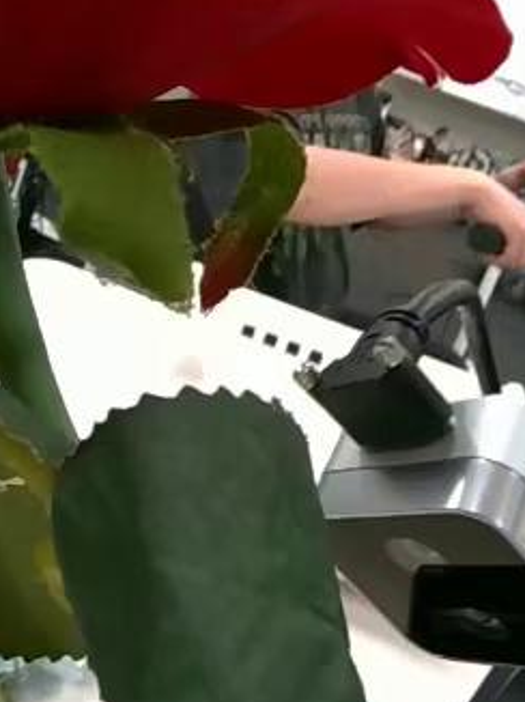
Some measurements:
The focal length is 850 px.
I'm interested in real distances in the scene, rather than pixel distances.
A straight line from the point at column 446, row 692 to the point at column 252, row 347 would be 39.0 cm long.
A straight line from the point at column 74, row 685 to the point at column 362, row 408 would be 44.5 cm long.
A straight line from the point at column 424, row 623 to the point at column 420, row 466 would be 3.4 cm long.
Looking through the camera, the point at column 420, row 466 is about 14.4 cm away.
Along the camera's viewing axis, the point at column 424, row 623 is 16.0 cm out.
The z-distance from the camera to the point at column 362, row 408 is 14.5 cm.
